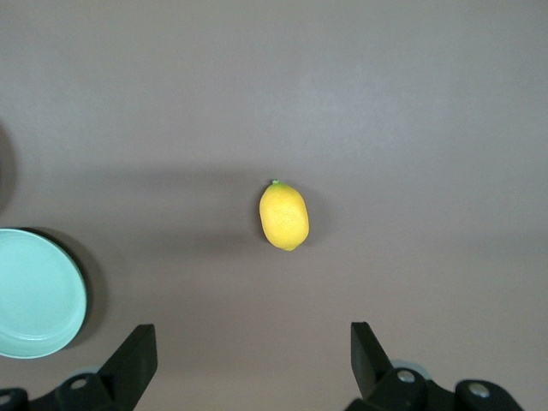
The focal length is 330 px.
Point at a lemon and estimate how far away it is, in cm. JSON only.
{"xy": [282, 209], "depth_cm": 41.3}
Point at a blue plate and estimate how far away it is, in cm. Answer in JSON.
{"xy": [43, 287], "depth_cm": 49.3}
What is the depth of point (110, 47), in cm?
43.2
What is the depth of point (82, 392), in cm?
9.8
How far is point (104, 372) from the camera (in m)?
0.114
